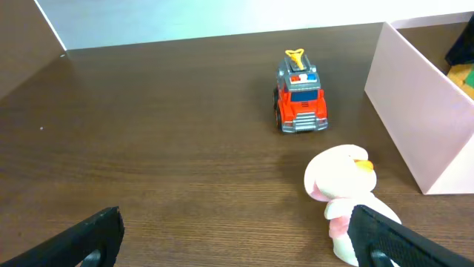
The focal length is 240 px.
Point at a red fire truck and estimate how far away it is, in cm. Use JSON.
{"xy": [301, 103], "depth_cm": 29.2}
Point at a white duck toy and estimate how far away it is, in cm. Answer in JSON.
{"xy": [341, 178], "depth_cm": 21.2}
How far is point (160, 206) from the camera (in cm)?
26.4
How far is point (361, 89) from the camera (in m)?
0.370
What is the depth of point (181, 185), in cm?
28.0
